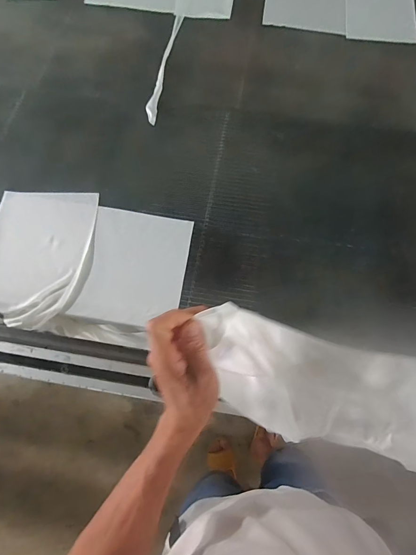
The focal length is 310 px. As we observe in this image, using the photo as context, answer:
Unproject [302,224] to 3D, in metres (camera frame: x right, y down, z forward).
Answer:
(0.194, -0.108, 0.628)

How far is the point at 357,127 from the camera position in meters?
0.73

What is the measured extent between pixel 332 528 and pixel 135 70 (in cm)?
96.3

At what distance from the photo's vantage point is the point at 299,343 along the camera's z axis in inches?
16.05

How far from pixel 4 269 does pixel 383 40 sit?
1077mm

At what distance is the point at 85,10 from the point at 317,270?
3.173ft

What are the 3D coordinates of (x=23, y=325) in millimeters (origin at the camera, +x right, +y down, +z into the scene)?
(-340, 90, 582)

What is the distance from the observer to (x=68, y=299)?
59.4 centimetres

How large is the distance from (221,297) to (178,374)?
12.07 inches

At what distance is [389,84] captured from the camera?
80.2 cm

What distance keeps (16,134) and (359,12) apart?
0.95 meters

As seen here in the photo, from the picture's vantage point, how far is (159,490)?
30.5 cm

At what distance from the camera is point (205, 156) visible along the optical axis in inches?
27.57

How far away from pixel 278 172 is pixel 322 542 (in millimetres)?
621

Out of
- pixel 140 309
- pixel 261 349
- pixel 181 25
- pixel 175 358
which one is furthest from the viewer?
pixel 181 25

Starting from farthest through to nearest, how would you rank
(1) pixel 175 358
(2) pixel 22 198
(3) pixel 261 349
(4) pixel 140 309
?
1. (2) pixel 22 198
2. (4) pixel 140 309
3. (3) pixel 261 349
4. (1) pixel 175 358

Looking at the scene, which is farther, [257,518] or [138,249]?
[138,249]

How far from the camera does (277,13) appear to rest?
85.8 centimetres

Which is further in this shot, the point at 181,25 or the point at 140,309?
the point at 181,25

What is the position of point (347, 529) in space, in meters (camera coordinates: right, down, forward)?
(0.141, 0.254, 0.296)

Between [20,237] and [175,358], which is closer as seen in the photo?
[175,358]

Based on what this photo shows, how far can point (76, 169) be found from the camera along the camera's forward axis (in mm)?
701

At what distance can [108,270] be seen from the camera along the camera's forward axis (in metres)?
0.62
